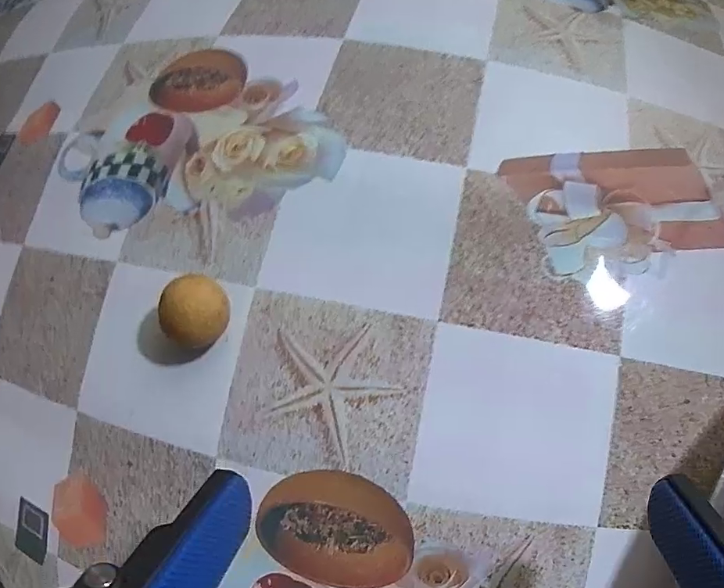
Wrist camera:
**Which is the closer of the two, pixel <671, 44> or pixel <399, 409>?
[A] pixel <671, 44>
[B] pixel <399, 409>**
B

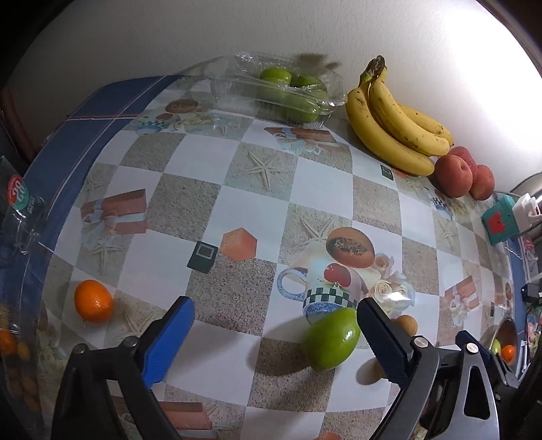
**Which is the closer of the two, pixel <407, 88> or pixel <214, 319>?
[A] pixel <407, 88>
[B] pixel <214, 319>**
B

